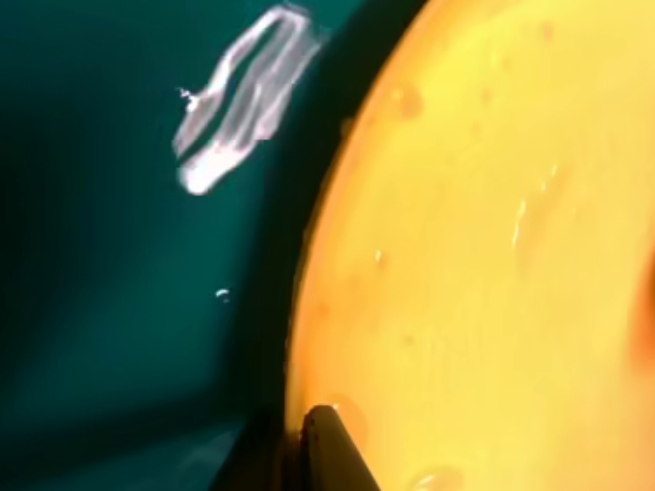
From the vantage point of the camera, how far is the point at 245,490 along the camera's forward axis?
6.5 centimetres

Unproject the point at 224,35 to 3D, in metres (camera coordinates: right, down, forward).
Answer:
(-0.017, -0.035, 0.093)

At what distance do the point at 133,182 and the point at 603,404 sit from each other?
4.69 inches

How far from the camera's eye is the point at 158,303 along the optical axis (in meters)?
0.095

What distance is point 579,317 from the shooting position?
0.132 meters

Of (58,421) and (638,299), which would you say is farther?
(638,299)

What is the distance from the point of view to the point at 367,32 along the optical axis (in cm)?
10.3

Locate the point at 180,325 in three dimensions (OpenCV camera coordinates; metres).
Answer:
(-0.025, 0.014, 0.097)

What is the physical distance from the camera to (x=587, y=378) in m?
0.136

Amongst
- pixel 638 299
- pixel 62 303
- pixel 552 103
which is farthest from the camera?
pixel 638 299

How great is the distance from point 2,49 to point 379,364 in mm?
83

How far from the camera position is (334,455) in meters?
0.074

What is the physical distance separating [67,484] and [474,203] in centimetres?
9.0

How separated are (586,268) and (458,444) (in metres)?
0.049

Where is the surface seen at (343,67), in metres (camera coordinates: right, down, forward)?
(0.003, -0.032, 0.102)

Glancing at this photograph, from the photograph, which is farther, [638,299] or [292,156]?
[638,299]

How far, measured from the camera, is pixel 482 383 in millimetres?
122

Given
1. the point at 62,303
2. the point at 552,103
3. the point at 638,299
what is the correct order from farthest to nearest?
the point at 638,299
the point at 552,103
the point at 62,303

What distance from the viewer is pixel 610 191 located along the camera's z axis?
129 mm

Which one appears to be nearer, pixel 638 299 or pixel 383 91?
pixel 383 91

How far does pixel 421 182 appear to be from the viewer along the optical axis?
0.107 meters

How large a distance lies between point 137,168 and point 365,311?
48mm

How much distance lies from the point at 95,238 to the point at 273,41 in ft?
0.146
